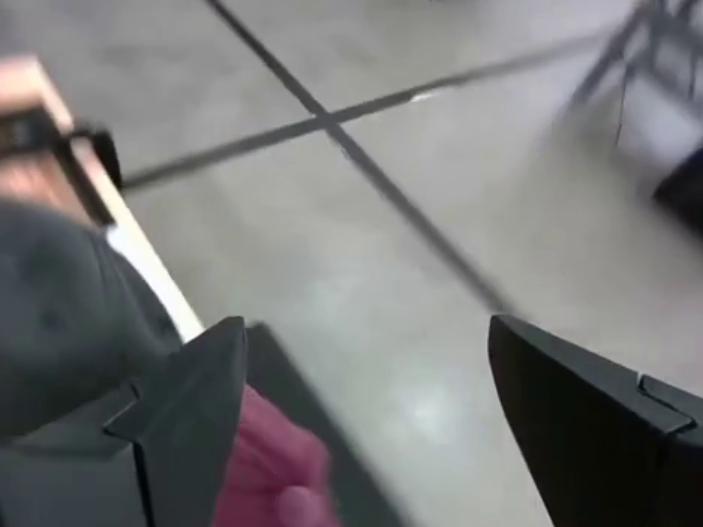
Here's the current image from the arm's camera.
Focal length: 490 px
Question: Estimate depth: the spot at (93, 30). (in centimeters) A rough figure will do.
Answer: Looks like 197cm.

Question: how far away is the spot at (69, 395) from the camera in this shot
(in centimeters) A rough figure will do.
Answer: Around 24cm.

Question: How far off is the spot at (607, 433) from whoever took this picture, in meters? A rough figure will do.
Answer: 0.07m.

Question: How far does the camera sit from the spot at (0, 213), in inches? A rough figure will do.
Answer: I'd estimate 11in.

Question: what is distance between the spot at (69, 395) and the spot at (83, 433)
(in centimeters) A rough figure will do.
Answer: Roughly 22cm in a straight line.

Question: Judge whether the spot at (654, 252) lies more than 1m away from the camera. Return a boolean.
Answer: true

